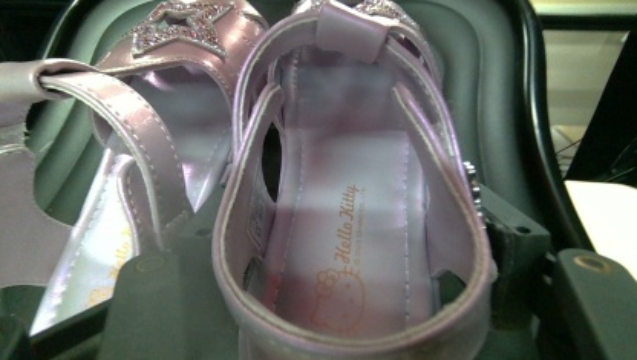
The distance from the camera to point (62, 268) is 4.6 inches.
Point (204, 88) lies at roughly 6.0 inches from the camera.
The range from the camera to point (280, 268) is 3.6 inches.
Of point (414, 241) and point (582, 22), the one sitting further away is point (582, 22).
